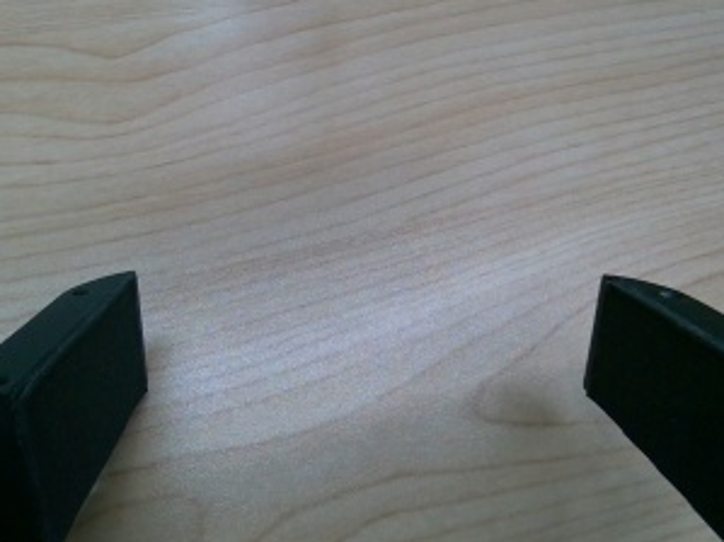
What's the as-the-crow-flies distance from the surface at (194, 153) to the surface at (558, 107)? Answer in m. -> 0.101 metres
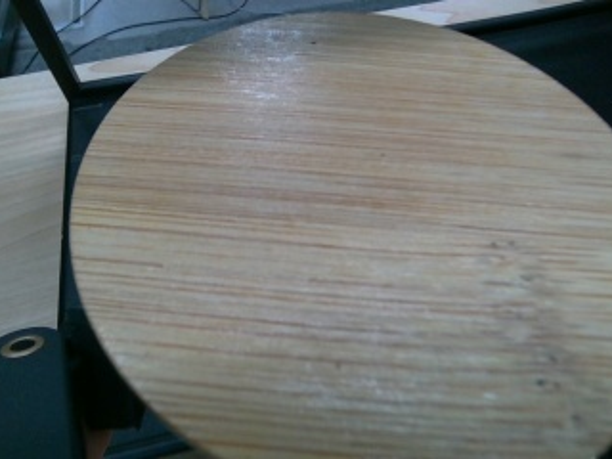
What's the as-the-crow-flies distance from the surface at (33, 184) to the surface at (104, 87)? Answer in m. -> 0.068 metres
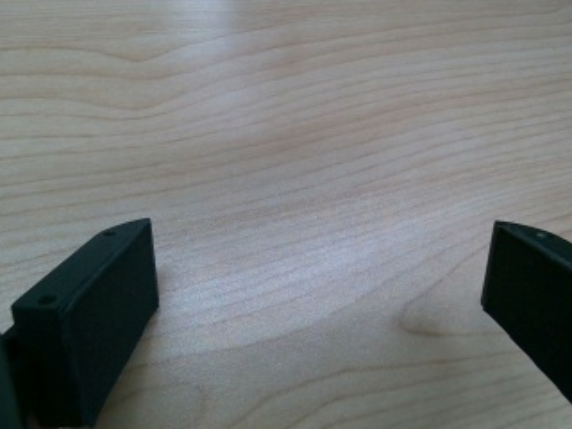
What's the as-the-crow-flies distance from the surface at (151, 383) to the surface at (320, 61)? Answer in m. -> 0.130 metres
